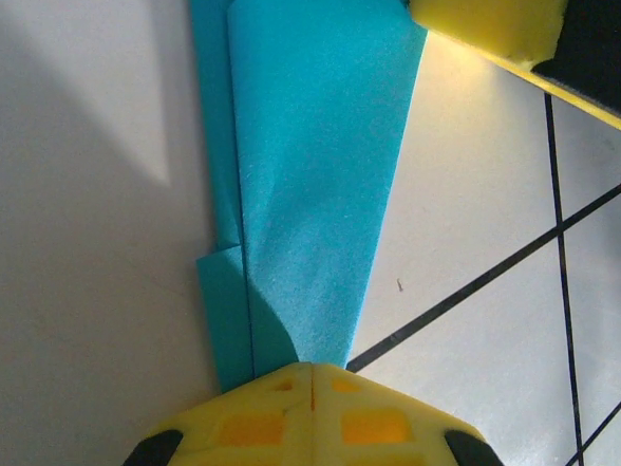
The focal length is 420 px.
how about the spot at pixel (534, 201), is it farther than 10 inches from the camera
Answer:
no
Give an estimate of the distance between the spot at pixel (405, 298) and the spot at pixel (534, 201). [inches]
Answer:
2.4 inches
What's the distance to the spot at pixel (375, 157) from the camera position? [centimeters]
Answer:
9.7 centimeters
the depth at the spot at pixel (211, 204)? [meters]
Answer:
0.079 meters
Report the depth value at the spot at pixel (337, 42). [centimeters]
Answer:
8.8 centimeters
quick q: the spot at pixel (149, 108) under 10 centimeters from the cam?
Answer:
yes
